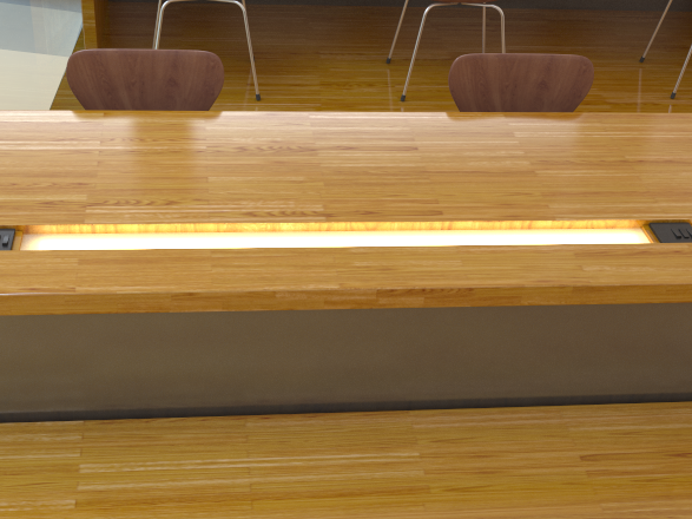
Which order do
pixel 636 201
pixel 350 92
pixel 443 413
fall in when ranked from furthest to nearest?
pixel 350 92, pixel 636 201, pixel 443 413

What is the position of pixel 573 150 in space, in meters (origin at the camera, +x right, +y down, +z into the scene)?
(0.54, -0.26, 2.53)

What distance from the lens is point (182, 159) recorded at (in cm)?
236

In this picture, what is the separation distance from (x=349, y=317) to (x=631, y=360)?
620mm

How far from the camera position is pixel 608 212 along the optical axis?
2295 millimetres

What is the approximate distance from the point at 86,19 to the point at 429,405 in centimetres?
253

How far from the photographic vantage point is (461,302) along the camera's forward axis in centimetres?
204

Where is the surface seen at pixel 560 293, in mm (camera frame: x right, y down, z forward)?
(420, 67, 2059)

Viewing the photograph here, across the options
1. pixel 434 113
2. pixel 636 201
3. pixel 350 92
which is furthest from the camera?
pixel 350 92

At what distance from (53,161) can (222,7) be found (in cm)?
267

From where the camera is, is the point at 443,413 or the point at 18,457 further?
the point at 443,413

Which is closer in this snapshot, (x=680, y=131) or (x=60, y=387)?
(x=60, y=387)

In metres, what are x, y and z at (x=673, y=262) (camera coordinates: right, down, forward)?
(0.67, 0.01, 2.15)

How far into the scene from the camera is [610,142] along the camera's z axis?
8.47ft

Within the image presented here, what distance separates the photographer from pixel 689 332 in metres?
2.18

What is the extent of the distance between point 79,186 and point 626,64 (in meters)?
3.03

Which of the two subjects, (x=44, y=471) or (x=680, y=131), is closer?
(x=44, y=471)

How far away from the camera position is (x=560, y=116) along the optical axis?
2.68 m

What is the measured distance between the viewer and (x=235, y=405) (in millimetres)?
2129

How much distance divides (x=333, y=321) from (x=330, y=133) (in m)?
0.63

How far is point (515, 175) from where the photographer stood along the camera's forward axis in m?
2.41

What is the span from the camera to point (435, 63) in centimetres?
445

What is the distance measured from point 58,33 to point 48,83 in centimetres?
26
